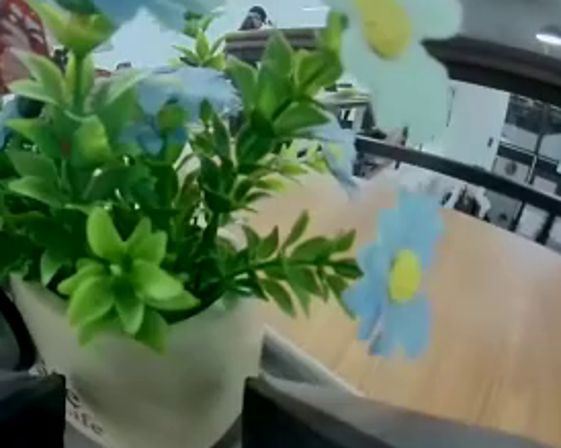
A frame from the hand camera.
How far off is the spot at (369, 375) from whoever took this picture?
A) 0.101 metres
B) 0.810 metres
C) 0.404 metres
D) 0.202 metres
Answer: D)
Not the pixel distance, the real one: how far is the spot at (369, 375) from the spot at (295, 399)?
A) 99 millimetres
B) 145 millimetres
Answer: B)
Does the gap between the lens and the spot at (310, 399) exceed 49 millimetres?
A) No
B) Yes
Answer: B)
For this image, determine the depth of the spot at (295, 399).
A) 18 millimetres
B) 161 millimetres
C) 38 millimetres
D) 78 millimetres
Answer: D)
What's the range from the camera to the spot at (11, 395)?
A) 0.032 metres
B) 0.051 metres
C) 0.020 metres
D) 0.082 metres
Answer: B)
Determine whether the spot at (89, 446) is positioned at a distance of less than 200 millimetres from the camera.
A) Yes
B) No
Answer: A)
